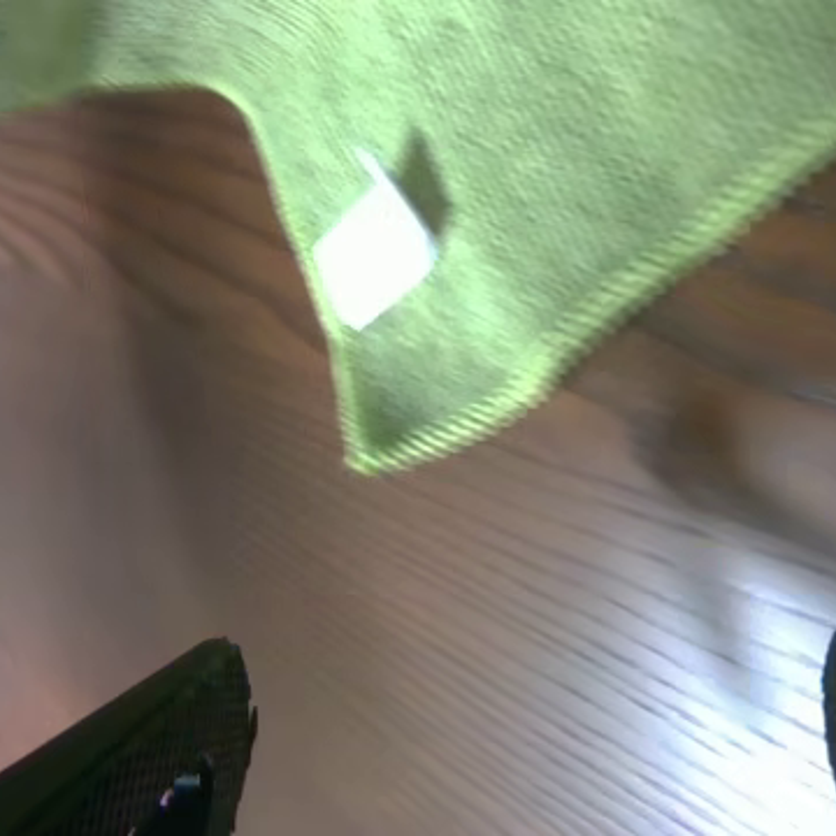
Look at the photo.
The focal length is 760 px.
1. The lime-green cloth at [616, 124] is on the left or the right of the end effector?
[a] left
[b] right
b
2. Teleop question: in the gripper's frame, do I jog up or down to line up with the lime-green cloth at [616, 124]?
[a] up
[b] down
a
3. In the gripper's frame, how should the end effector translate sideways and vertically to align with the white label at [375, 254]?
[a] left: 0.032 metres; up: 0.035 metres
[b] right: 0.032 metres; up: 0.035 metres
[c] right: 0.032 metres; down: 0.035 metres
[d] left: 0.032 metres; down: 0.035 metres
a
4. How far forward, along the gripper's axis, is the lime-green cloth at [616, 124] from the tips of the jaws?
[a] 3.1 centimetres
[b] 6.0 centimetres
b
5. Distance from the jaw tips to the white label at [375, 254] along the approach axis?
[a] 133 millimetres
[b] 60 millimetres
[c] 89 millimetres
c
